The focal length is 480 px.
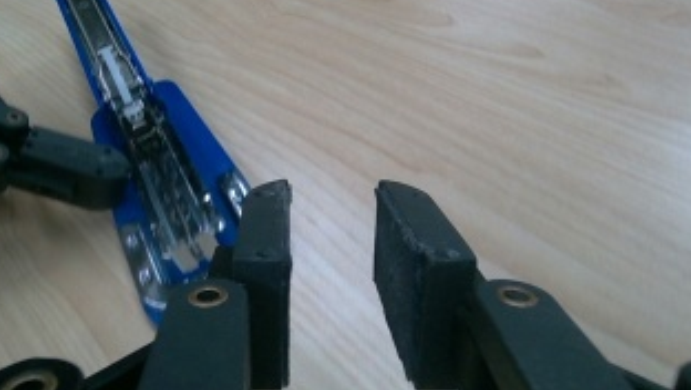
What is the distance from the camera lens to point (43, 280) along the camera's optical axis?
0.189 m

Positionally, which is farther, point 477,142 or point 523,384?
point 477,142

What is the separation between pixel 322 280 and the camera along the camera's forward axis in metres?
0.181

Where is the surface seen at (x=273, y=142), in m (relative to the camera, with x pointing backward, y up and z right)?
(-0.224, 0.024, -0.034)

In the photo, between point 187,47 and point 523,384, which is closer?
point 523,384

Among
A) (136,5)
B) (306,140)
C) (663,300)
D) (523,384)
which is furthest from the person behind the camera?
(136,5)

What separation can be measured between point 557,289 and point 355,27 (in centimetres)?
17.4

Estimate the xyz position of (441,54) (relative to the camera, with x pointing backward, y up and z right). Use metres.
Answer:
(-0.252, 0.072, 0.048)

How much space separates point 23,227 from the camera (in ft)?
0.675

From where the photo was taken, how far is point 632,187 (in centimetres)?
19.6

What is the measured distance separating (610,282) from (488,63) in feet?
0.395

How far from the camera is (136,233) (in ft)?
0.588

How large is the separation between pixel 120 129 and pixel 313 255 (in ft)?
0.329

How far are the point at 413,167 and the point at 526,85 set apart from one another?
72 mm

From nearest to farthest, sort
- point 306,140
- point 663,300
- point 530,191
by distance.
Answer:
point 663,300, point 530,191, point 306,140

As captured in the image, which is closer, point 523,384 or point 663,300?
point 523,384

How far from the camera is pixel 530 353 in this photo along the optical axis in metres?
0.060

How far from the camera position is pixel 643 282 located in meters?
0.173

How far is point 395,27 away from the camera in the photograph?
0.880ft

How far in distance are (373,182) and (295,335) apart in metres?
0.072

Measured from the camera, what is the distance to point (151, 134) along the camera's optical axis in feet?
0.627

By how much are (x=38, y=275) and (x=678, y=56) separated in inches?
11.84

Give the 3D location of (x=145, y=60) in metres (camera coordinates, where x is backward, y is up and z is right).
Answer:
(-0.272, 0.079, -0.118)
